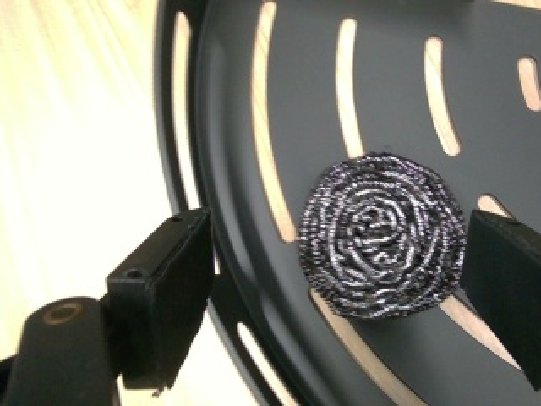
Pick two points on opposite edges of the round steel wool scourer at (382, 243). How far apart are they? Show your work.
Real size ≈ 5.7 cm
Opposite edges: (382, 153), (382, 318)
Size in pixels = 318 − 153 = 165 px
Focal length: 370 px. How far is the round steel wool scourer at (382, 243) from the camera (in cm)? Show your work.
Distance = focal length × real size ÷ size in pixels = 370 × 5.7 ÷ 165 = 12.8 cm
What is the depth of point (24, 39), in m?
0.194
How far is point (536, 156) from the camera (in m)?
0.156
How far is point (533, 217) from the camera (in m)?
0.153
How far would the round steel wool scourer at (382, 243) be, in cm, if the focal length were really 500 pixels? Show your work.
Distance = focal length × real size ÷ size in pixels = 500 × 5.7 ÷ 165 = 17.3 cm
